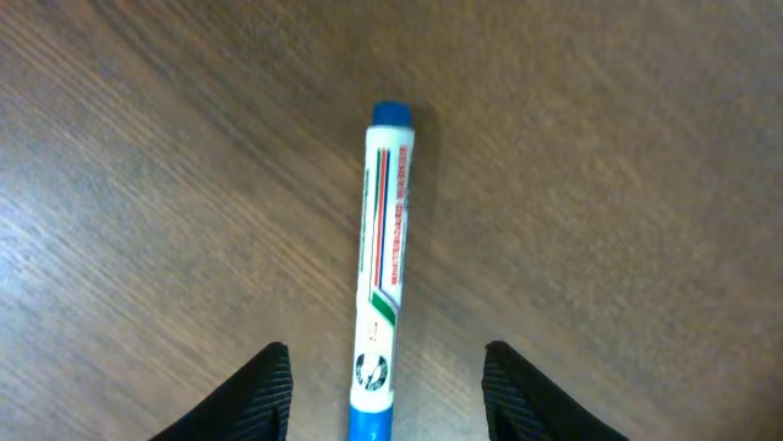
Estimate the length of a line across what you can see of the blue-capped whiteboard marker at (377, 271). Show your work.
Physical size ≈ 1.4 cm
Edges: (359, 270), (401, 273)
Apparent size = √((401 - 359)² + (273 - 270)²) = 42 px
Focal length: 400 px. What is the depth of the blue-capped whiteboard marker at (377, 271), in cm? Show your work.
Distance from the camera = focal length · physical size / apparent size = 400 · 1.4 / 42 = 13.3 cm
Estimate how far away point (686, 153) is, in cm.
15.6
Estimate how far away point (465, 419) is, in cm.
15.1
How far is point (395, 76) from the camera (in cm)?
14.1
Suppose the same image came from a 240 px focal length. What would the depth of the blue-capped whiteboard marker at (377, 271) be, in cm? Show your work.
Distance from the camera = focal length · physical size / apparent size = 240 · 1.4 / 42 = 8.0 cm
